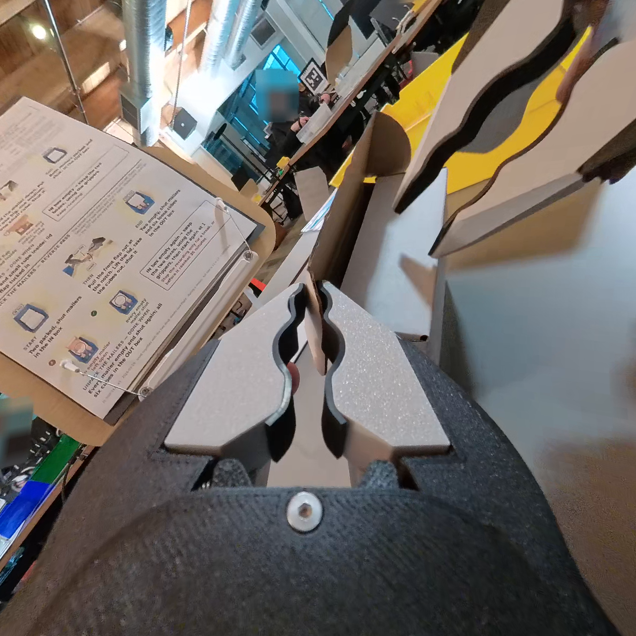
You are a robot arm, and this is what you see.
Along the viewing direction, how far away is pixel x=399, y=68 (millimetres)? 3185
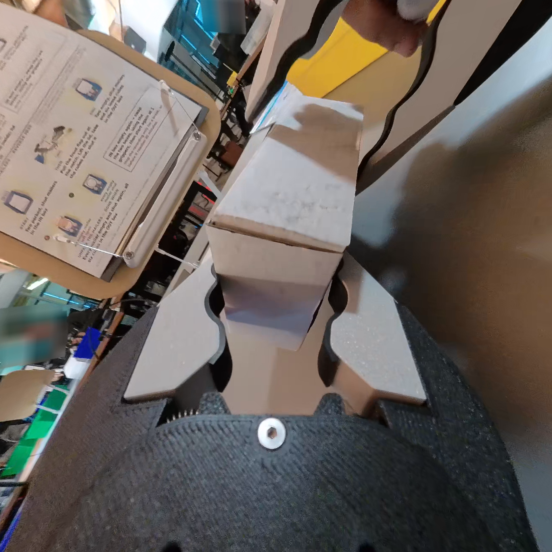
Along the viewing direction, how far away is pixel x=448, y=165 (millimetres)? 169
